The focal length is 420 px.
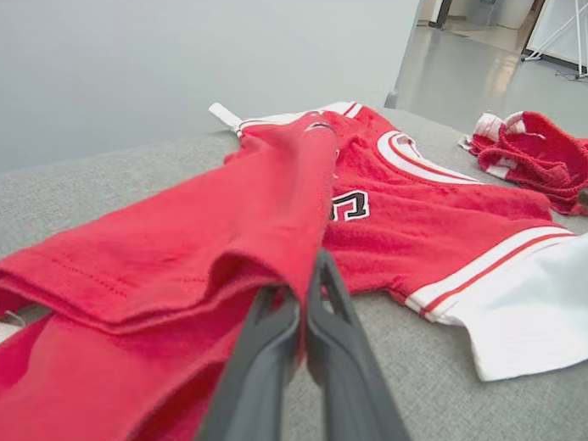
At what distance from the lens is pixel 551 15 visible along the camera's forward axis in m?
3.223

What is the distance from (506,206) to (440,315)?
13.6cm

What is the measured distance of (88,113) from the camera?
594mm

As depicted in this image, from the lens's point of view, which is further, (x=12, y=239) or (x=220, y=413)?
(x=12, y=239)

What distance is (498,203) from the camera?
30.4 centimetres

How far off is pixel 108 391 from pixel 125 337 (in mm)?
21

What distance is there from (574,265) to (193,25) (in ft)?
1.996

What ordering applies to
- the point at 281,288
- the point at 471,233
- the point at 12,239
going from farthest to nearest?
1. the point at 471,233
2. the point at 12,239
3. the point at 281,288

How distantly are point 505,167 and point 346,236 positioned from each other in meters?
0.246

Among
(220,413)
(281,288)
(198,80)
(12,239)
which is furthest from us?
(198,80)

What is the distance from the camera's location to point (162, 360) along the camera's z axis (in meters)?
0.145

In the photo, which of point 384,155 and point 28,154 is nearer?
point 384,155

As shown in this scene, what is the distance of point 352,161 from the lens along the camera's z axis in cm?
34.9

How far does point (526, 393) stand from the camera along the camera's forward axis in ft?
0.635

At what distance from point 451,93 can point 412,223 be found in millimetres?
2354

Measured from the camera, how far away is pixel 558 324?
0.233m

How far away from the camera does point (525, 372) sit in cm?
20.0

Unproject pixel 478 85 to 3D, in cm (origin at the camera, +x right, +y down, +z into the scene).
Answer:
(114.7, -84.3, 260.0)

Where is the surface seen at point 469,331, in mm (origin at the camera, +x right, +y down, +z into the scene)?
(88, 55, 203)

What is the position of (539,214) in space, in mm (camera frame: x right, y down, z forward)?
(181, -5, 304)

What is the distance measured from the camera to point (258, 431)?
0.060 meters

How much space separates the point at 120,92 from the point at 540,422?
633 mm

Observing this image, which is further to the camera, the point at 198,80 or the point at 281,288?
the point at 198,80
